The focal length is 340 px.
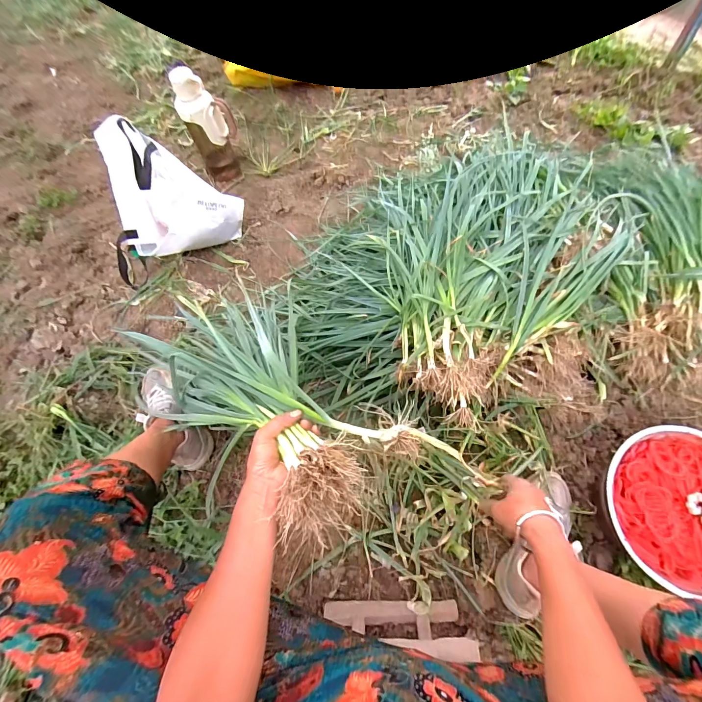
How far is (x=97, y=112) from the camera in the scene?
4.303 ft

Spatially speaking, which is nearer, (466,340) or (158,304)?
(466,340)

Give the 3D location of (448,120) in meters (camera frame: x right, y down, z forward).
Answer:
(0.357, -0.841, 1.245)

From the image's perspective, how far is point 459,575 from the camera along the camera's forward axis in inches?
25.27

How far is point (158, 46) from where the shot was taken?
1.502 meters

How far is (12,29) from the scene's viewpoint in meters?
1.615

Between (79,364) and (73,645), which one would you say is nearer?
(73,645)

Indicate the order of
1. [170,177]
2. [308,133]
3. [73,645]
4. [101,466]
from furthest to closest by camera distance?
[308,133]
[170,177]
[101,466]
[73,645]

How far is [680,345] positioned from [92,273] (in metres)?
1.499

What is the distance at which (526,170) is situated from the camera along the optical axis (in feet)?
2.449

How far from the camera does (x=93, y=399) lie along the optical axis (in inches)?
31.83

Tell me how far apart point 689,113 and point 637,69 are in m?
0.296

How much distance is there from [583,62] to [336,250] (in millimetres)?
1420

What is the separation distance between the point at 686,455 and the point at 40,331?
4.789ft

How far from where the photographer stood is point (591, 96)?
129.3cm

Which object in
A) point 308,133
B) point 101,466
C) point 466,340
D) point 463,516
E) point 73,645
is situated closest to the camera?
point 73,645

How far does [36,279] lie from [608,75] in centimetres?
215.3

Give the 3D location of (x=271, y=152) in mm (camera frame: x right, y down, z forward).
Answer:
(-275, -688, 1181)

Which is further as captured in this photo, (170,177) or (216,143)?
(216,143)

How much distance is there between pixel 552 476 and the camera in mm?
675

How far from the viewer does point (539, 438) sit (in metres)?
0.695

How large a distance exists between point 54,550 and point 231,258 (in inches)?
32.12

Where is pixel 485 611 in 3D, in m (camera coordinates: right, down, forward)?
(0.243, 0.470, 0.615)
